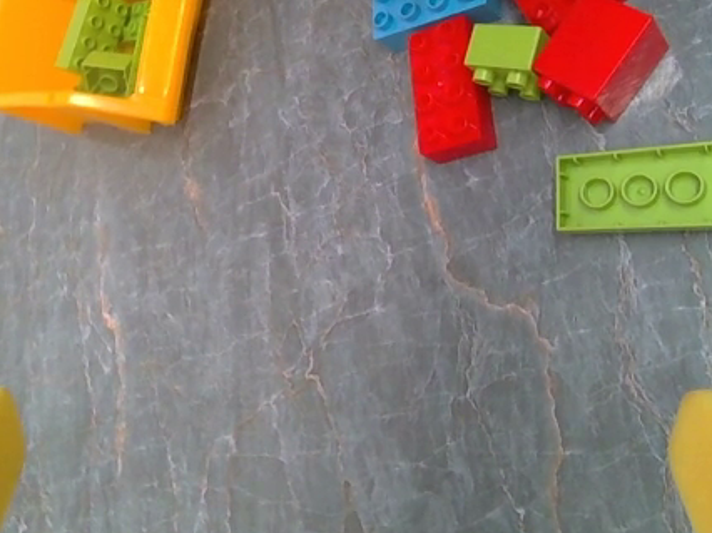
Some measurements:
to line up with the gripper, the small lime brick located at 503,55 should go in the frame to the left.
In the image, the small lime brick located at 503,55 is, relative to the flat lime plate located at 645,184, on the left.
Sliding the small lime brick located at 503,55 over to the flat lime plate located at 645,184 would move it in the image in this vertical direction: down.
